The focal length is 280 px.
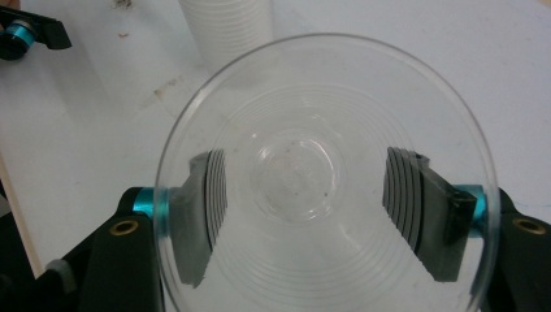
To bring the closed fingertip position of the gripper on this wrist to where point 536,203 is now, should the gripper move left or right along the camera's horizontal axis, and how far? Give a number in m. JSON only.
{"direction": "right", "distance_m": 0.180}

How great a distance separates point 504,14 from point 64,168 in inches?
17.31

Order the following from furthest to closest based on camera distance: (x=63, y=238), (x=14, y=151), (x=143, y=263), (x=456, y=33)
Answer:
(x=456, y=33)
(x=14, y=151)
(x=63, y=238)
(x=143, y=263)

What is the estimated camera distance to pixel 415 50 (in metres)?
0.270

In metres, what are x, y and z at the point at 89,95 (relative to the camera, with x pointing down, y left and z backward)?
(-0.058, 0.180, -0.271)

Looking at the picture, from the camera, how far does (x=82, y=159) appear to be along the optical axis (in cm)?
24.2

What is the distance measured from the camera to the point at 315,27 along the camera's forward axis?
28.9 cm

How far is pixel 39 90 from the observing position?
27.7 centimetres

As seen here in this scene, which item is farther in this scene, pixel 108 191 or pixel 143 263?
pixel 108 191

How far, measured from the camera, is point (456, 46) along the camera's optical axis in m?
0.269

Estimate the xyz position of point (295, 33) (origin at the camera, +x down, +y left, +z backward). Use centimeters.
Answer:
(-12.5, -2.1, -28.8)

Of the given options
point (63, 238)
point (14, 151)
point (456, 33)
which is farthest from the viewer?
point (456, 33)

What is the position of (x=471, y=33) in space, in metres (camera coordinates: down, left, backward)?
(-0.120, -0.192, -0.274)

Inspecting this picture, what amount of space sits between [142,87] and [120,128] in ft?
0.150

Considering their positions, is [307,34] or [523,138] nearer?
[523,138]

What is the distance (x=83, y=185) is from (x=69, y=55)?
0.512 ft

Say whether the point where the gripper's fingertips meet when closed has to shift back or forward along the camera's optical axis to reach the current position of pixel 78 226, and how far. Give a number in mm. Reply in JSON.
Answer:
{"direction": "forward", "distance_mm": 105}

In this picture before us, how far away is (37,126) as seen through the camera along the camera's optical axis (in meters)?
0.259

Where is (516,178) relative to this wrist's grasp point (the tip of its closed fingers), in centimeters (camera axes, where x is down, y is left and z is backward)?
(1.1, -17.4, -10.0)

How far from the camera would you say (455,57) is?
26.3cm

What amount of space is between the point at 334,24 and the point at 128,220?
281mm

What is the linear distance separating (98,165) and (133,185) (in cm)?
3.9

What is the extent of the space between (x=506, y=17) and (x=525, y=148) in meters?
0.148

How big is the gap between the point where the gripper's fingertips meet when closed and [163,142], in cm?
17.0

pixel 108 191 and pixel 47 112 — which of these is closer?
pixel 108 191

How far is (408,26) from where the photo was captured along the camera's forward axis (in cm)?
28.3

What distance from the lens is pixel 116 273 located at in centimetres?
6.1
